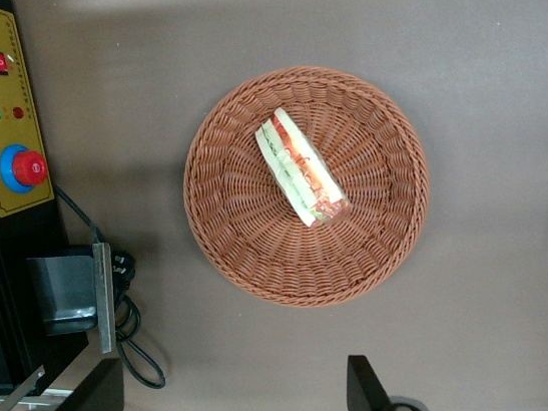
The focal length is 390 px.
(1) For this image, determine the depth of the basket at (x=230, y=235). (in centimeters)
Answer 'not visible' if you can't see it.
Solution: 52.3 cm
(2) Tell me the distance from the viewpoint to the sandwich. (in centimeters)
Answer 'not visible' if you can't see it.
Solution: 41.0 cm
(3) Tell me how far into the scene the control box sits, measured from the camera. (in centimeters)
Answer 'not visible' if you can't see it.
Solution: 46.3 cm
(4) Kindly provide the distance between point (x=436, y=169) and point (x=355, y=223). (in centimeters)
Solution: 12.5 cm
(5) From this vantage point, how far off is point (x=306, y=179), in centimeters?
Solution: 40.3 cm
